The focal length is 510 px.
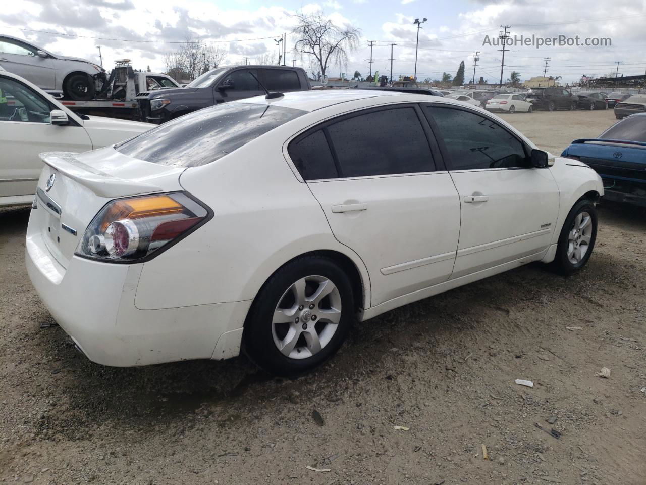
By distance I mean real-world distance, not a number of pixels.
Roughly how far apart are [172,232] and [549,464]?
200 centimetres

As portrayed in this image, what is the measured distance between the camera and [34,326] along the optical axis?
11.0 ft

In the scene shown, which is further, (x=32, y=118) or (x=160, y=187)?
(x=32, y=118)

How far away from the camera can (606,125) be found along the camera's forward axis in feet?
79.4

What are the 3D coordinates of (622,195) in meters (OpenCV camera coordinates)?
(3.70, -0.58, 6.29)

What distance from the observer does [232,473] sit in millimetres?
2203

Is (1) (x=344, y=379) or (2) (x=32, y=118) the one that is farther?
(2) (x=32, y=118)

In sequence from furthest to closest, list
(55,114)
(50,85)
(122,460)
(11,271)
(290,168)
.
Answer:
(50,85) → (55,114) → (11,271) → (290,168) → (122,460)

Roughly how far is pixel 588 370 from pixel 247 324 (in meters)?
2.09

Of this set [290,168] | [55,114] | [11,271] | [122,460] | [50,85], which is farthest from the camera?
[50,85]

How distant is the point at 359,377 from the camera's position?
295 centimetres

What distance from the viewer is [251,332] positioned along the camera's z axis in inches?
101

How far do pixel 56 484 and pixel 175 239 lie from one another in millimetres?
1106

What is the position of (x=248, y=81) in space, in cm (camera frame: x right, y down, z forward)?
(-164, -353, 1118)

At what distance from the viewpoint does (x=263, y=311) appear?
2543mm

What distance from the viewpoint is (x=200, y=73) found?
2255 inches

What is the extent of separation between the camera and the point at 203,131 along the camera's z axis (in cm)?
306

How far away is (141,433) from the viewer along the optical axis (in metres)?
2.41

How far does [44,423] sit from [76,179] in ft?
3.87

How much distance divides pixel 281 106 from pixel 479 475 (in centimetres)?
229

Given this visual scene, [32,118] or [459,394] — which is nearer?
[459,394]

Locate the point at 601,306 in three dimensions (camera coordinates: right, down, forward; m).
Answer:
(2.20, 0.50, 4.03)

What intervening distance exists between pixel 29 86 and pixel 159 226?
4.49 meters
